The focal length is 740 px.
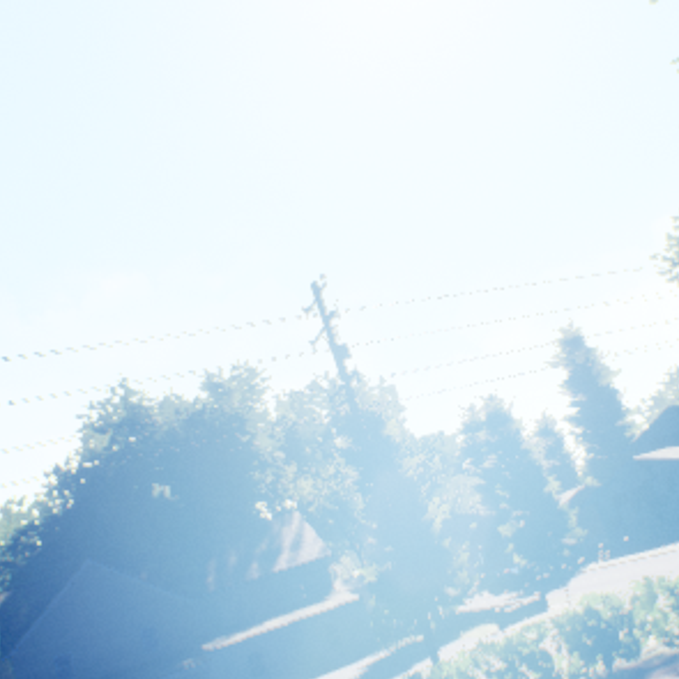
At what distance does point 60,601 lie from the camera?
4672 centimetres

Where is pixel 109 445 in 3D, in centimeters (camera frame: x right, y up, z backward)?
(-2155, -1054, -7264)

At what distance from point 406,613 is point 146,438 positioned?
117 ft

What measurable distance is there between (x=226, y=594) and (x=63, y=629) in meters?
9.98

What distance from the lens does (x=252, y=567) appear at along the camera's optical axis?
169ft

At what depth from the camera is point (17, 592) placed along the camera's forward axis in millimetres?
50402

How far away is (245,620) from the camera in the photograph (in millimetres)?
49049

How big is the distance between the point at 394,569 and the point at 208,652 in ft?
39.2

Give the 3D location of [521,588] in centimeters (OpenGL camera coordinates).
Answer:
(1443, -1972, -5535)

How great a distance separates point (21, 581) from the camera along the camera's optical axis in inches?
2665

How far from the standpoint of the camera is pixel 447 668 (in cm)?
1556

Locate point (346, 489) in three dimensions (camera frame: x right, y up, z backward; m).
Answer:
(0.88, -13.33, -63.72)

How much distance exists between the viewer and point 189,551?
177 feet

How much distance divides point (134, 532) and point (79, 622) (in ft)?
59.9

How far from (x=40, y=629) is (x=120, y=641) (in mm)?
4707

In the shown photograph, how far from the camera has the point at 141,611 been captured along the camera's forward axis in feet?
157

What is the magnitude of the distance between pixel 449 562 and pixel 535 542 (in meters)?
18.1

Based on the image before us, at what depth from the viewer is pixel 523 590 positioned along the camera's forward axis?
171 feet
